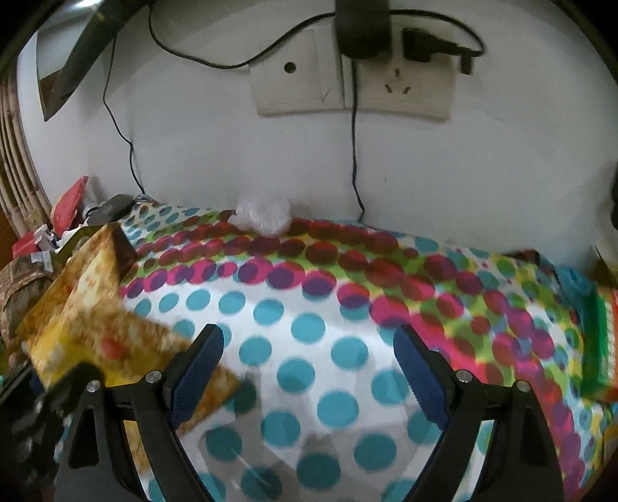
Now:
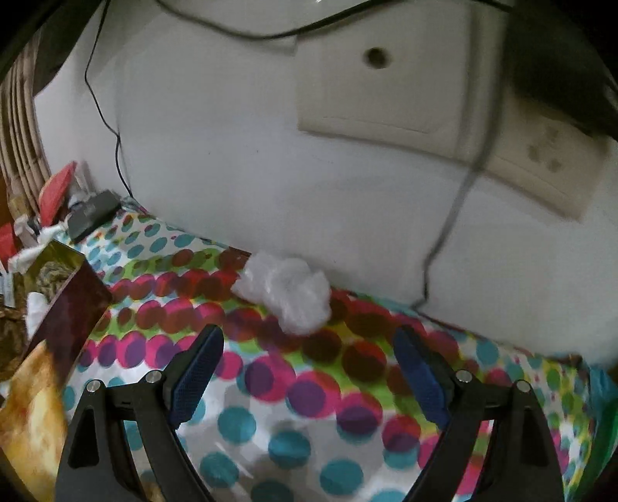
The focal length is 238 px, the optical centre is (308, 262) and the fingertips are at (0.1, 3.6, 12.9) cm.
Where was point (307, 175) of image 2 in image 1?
[268, 141]
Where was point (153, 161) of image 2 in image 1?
[163, 157]
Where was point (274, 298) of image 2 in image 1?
[255, 218]
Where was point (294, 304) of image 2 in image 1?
[267, 217]
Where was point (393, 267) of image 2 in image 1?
[333, 190]
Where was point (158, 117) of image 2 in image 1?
[167, 122]
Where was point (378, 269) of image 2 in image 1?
[325, 195]
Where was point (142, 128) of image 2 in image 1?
[154, 133]
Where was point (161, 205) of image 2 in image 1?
[170, 191]
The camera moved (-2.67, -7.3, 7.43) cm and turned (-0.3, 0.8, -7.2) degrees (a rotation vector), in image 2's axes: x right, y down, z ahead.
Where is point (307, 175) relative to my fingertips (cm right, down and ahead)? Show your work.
Match in image 1: (268, 141)
Lens distortion: too large to triangulate
Estimated depth ≈ 13.9 cm
Right of the camera ≈ 0.0 cm
Down from the camera ≈ -5.3 cm
Offset = (right, down, depth) − fingertips = (0.0, -5.3, 13.9) − (0.1, 3.6, 12.9) = (-0.1, -8.9, 1.0) cm
Between the fingers? no
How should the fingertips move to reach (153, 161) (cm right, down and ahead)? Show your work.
Match in image 1: (163, 157)
Lens distortion: too large to triangulate
Estimated depth ≈ 20.5 cm
Right of the camera ≈ -17.1 cm
Down from the camera ≈ -11.1 cm
Offset = (right, down, depth) − fingertips = (-17.1, -11.1, 20.5) − (0.1, 3.6, 12.9) = (-17.2, -14.7, 7.6) cm
Between the fingers? no
